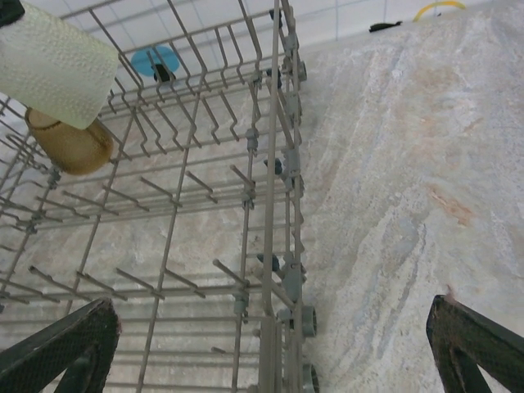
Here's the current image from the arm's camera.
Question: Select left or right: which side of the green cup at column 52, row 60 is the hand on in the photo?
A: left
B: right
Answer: B

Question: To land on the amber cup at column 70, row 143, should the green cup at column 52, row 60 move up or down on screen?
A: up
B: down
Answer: B

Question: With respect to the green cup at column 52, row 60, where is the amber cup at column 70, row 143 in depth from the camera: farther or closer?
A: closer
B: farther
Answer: B

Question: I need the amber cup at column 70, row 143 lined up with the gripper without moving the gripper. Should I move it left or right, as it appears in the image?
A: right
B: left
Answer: A

